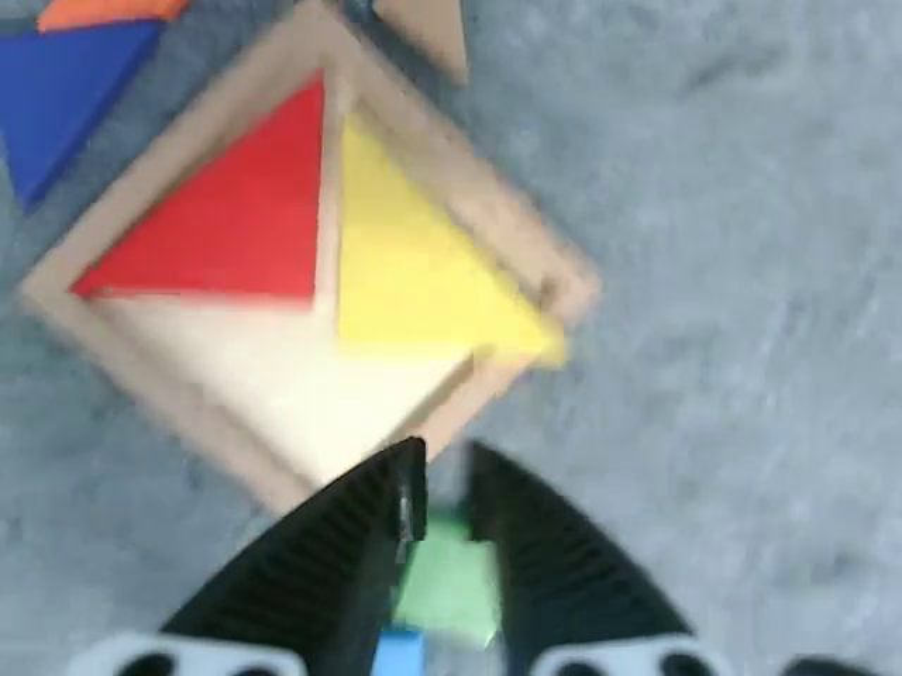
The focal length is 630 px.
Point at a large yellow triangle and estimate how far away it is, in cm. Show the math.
Location: (416, 268)
Edge pixels: (339, 349), (464, 230)
Size in pixels = √((464 − 339)² + (349 − 230)²) = 173 px
Real size ≈ 5.3 cm
Distance = focal length × real size ÷ size in pixels = 630 × 5.3 ÷ 173 = 19.3 cm
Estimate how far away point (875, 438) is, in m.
0.22
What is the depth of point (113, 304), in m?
0.19
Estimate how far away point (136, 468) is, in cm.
20.0
